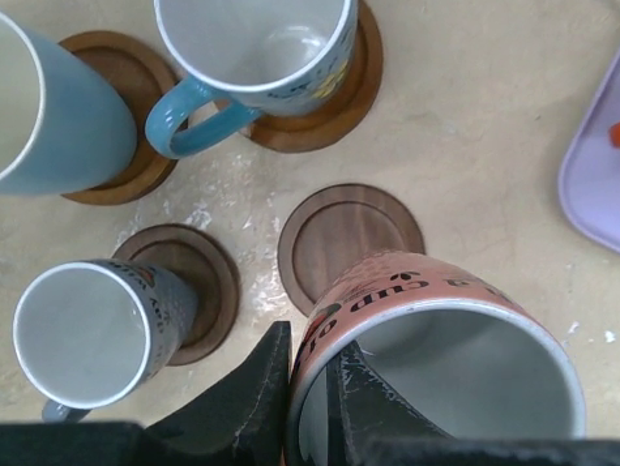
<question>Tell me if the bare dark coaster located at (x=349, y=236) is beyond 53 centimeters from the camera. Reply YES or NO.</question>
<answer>NO</answer>
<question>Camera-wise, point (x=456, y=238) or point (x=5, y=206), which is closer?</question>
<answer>That's point (x=456, y=238).</answer>
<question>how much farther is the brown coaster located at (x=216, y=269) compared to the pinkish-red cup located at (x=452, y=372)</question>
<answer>Close to 14.2 centimeters.</answer>
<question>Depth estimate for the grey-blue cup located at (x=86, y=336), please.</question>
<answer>I'd say 28.4 centimeters.</answer>
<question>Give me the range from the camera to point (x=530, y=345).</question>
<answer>Its depth is about 12.2 centimeters.</answer>
